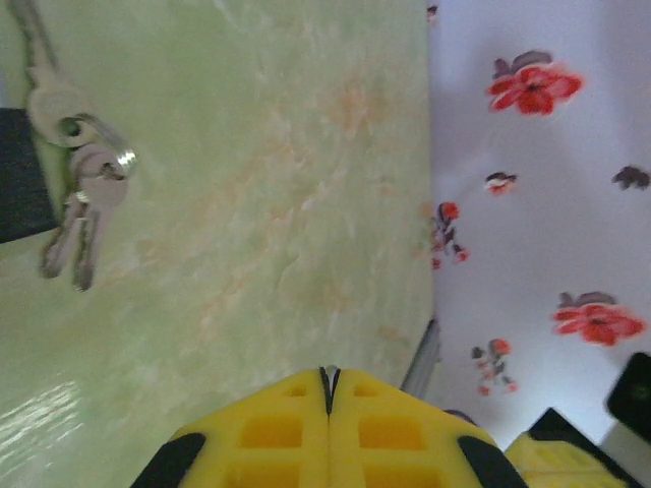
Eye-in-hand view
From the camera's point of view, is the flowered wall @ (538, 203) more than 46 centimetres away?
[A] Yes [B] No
[A]
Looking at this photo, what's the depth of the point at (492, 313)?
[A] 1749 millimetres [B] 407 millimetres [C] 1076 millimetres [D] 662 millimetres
[D]
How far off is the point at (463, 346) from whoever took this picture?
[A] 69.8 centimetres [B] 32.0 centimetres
[A]
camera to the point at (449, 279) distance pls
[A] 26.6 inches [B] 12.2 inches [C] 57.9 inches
[A]
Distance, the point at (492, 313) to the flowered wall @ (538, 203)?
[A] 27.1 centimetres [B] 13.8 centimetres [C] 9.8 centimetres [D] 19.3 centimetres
[D]
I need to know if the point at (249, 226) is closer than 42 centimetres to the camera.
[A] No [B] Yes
[B]
